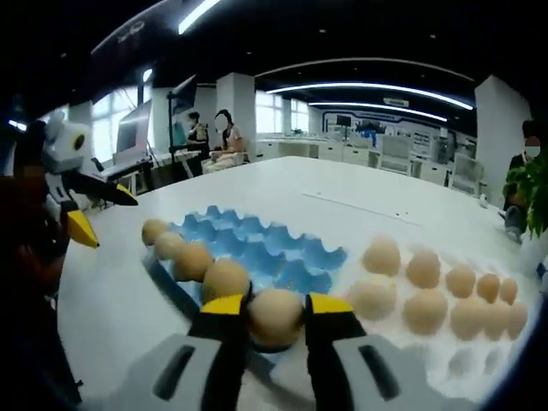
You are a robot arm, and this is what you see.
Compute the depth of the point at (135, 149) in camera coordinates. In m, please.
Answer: About 0.53 meters.
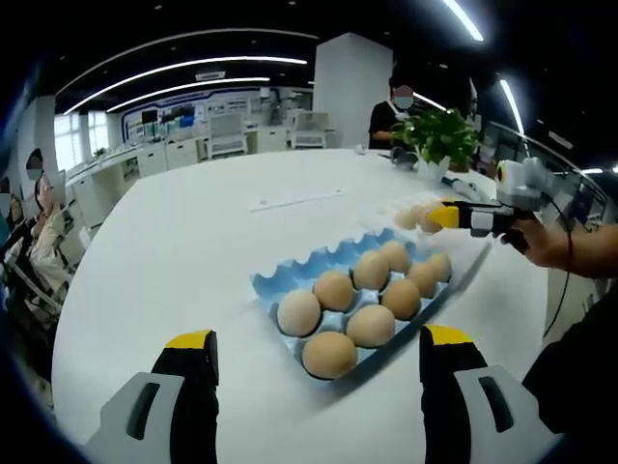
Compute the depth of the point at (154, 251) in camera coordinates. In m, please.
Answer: About 0.29 meters.
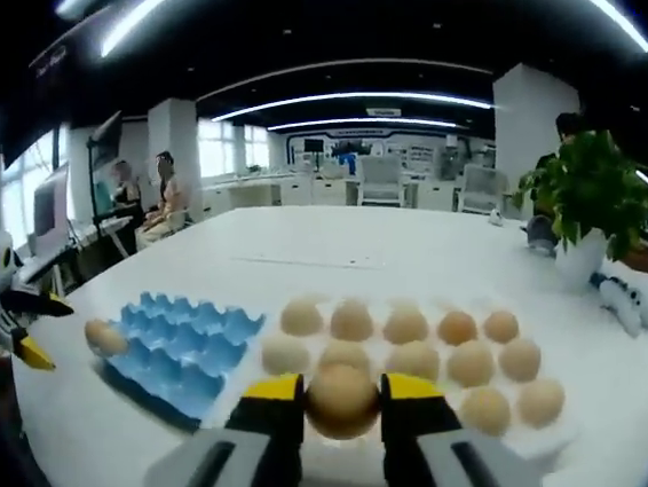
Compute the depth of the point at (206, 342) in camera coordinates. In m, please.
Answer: About 0.22 meters.
